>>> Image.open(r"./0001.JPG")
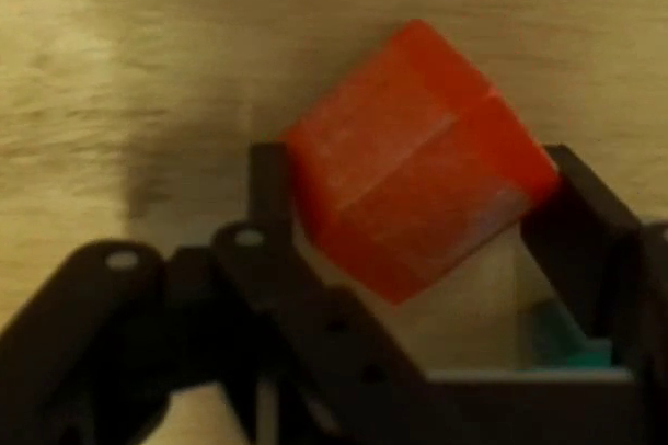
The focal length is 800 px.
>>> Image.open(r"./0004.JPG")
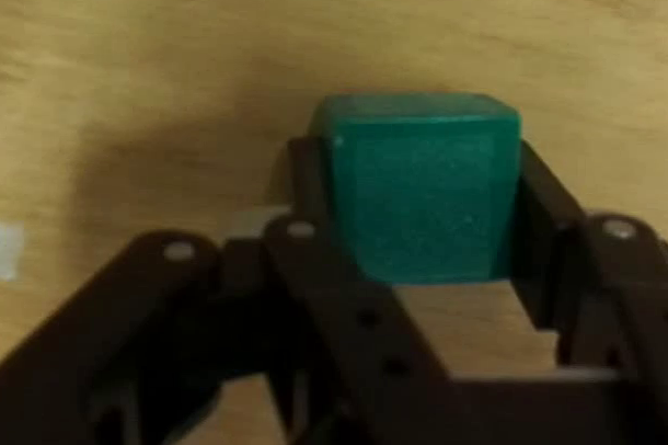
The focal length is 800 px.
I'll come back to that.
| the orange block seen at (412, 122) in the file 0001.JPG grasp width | 4.3 cm |
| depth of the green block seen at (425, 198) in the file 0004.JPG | 14.7 cm |
